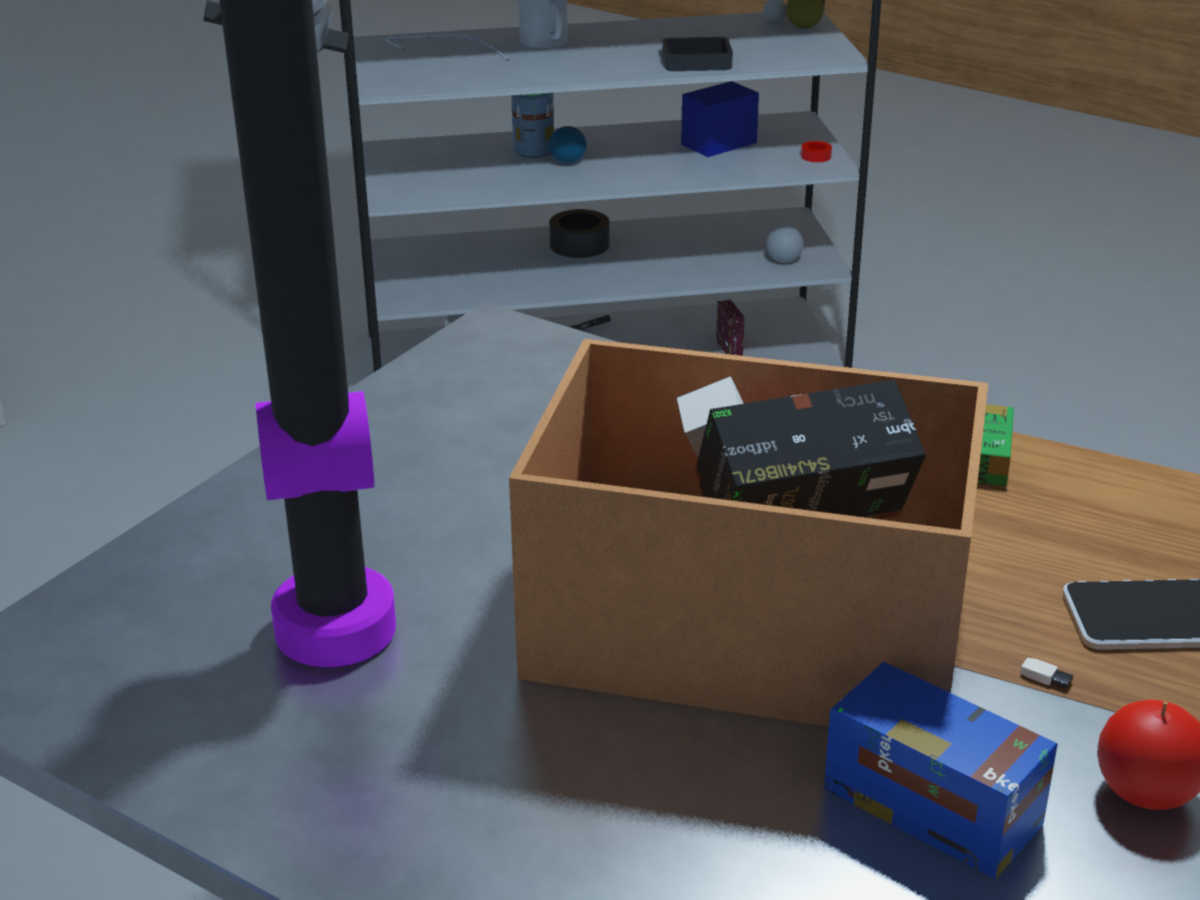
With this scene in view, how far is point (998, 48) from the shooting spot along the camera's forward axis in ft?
14.36

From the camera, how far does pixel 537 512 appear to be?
1.14 metres

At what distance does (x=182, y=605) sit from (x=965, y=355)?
7.252 feet

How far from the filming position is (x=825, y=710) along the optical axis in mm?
1166

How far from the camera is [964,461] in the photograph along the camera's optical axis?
4.139ft

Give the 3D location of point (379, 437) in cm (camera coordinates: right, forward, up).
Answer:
(-19.4, 150.3, 1.1)

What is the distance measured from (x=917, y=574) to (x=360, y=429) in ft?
1.25

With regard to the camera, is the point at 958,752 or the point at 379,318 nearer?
the point at 958,752

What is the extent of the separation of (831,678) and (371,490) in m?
0.46

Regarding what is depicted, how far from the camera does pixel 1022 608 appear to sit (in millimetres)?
1284

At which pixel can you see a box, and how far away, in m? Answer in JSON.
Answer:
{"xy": [815, 452], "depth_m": 1.131}

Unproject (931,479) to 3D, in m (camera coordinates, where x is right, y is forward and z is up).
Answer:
(0.247, 1.276, -0.022)

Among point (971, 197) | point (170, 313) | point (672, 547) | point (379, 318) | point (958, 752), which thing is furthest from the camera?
point (971, 197)

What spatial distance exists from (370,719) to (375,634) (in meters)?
0.07

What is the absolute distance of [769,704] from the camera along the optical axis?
1175mm

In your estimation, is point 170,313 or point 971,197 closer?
point 170,313

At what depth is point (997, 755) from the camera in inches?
41.18

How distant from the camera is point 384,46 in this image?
2.97m
